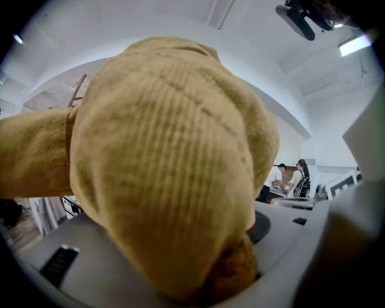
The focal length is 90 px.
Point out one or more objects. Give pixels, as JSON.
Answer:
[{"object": "hoodie", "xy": [174, 168]}]

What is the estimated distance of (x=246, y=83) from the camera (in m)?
0.76
